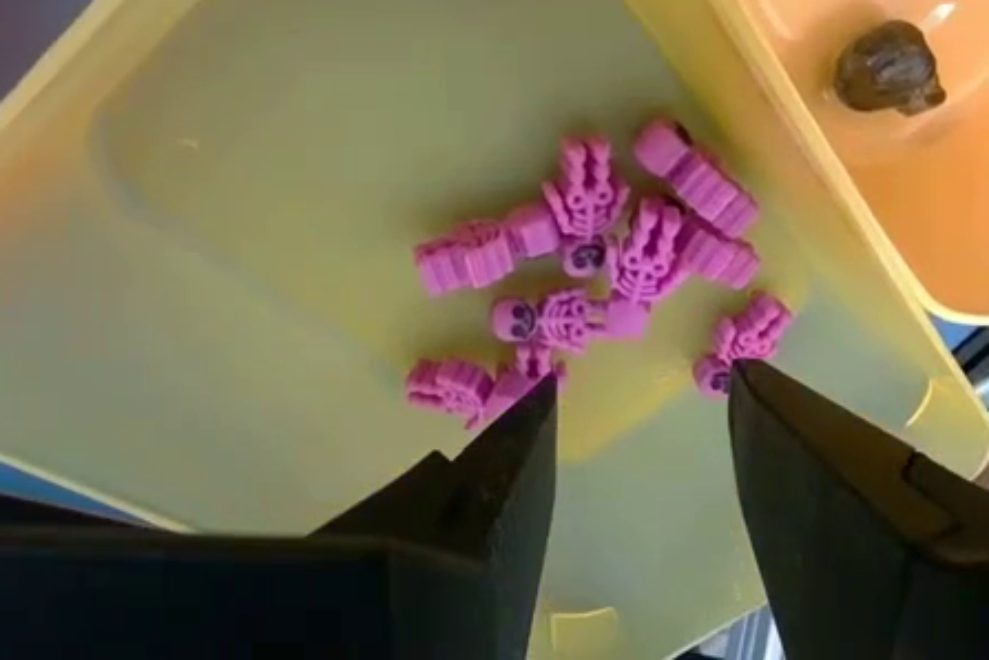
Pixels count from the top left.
Q1. What's the sideways correction so the jaws line up with the yellow tray at x=142, y=315? Round it. Don't use digits.
A1. left by eleven centimetres

Q2. Along the approach direction, how far is the yellow tray at x=142, y=315 past the fingertips? Round it. Don't use digits.
A2. six centimetres

